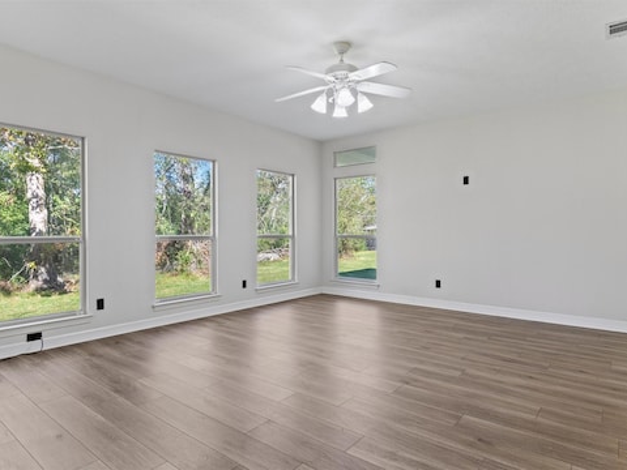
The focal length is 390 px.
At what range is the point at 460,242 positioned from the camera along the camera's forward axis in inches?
215

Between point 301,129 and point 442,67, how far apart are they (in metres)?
2.75

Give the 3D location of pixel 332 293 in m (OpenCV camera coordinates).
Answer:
(0.33, 1.02, 6.84)

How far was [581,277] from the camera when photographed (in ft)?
15.1

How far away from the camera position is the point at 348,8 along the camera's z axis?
2.77 metres

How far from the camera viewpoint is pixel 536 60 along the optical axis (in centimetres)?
364

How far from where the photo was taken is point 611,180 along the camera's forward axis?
14.4ft

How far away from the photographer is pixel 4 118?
11.1ft

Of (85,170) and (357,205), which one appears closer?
(85,170)

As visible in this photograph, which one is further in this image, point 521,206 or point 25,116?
point 521,206

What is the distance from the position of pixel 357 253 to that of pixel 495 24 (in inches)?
166

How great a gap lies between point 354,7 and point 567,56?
2178 mm

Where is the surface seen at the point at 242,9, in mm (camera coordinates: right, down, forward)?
(-508, -1609, 2785)

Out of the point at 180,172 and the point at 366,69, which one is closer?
the point at 366,69

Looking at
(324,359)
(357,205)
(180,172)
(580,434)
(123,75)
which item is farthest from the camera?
(357,205)

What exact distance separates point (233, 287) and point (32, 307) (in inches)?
91.8

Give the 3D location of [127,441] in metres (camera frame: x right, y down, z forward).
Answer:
(-0.98, 1.09, 2.04)

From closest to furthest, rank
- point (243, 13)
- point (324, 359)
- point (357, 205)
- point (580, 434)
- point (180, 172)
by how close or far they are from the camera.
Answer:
point (580, 434)
point (243, 13)
point (324, 359)
point (180, 172)
point (357, 205)

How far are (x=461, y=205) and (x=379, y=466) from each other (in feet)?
14.1

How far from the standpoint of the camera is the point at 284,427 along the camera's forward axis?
219 cm

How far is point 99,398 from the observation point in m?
2.56

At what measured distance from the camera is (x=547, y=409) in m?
2.40

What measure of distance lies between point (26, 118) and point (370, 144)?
4530mm
